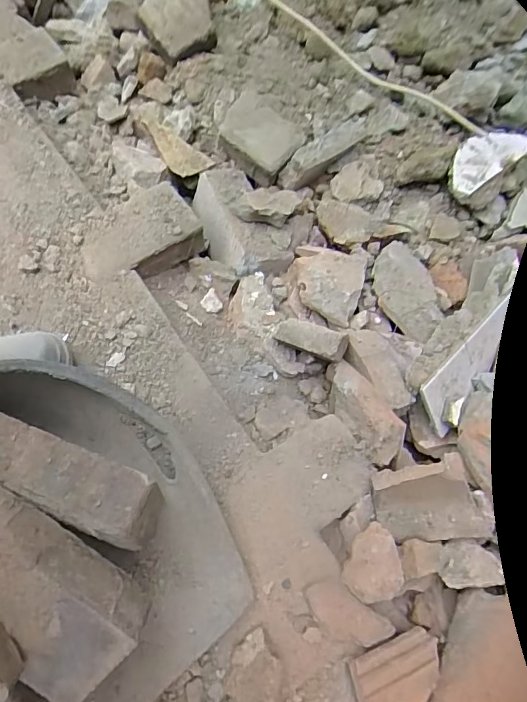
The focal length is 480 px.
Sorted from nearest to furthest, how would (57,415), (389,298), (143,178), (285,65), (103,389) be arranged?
1. (103,389)
2. (57,415)
3. (389,298)
4. (143,178)
5. (285,65)

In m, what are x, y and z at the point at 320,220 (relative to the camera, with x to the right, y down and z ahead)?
(0.090, -0.206, 0.760)

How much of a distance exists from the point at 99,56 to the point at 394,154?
572 mm

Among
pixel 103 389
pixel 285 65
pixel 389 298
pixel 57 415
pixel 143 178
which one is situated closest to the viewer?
pixel 103 389

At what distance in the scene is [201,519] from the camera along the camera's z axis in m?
0.51

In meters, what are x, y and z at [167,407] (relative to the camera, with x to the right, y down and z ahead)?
(-0.119, 0.070, 0.581)

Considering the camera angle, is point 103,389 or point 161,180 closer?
point 103,389

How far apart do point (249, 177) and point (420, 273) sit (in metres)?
0.33

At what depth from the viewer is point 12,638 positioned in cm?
38.6

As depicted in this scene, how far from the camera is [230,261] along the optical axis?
733 millimetres

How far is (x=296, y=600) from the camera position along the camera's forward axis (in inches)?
19.62

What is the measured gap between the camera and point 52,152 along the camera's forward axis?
73.3cm

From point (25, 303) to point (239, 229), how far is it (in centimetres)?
32.1

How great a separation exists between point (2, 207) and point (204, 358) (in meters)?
0.38

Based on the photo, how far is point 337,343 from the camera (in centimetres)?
61.5

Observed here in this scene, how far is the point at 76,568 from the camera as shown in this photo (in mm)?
404

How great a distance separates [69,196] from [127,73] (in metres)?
0.36

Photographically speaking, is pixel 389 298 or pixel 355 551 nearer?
pixel 355 551

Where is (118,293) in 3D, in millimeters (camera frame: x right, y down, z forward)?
(-198, -78, 643)

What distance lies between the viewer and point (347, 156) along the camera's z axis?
80.2 centimetres

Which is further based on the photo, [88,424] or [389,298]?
[389,298]

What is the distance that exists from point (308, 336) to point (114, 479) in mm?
313

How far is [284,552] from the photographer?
52.1cm
